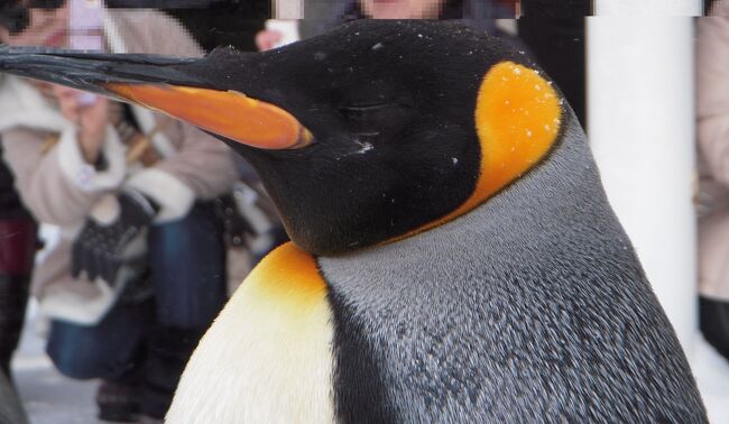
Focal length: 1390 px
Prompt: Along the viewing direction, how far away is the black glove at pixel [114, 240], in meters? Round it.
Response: about 2.34 m

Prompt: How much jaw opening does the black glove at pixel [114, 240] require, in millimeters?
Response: about 116 mm

